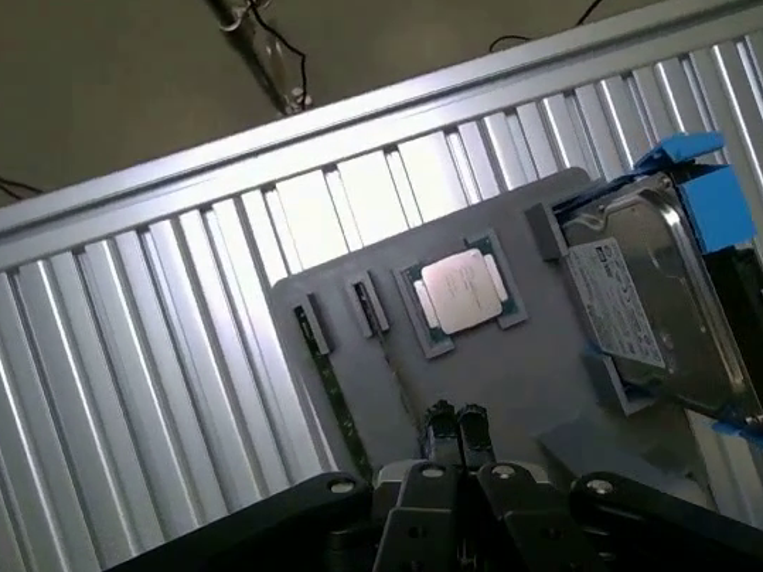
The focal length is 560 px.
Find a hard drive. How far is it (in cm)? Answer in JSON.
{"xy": [681, 315], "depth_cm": 21.1}
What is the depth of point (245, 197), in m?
0.34
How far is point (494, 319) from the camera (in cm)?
32.9
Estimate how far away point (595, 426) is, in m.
0.34
